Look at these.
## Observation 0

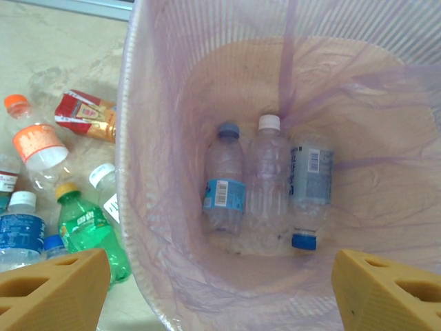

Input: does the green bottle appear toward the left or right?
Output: Left
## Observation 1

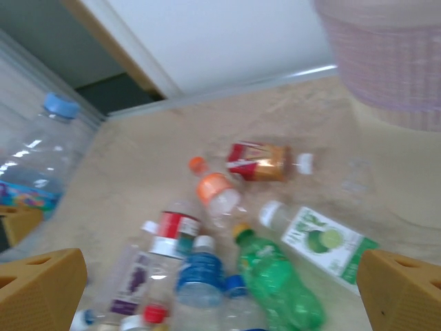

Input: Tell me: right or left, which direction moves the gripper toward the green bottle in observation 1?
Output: Right
